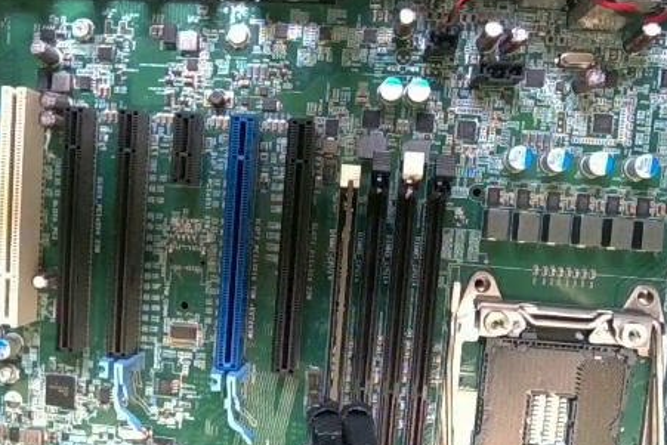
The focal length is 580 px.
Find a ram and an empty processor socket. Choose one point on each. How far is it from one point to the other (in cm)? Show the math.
Ram: at (343, 284), depth ≈ 20.7 cm
Empty processor socket: at (553, 388), depth ≈ 20.5 cm
Gap in the image plane ≈ 8.3 cm
Depth gap = 20.7 − 20.5 = 0.2 cm
Total distance = √(gap in the image plane² + depth gap²) = √(8.3² + 0.2²) = 8.3 cm
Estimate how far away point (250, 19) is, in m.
0.209
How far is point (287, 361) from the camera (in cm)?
20.9
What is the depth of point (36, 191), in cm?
21.5
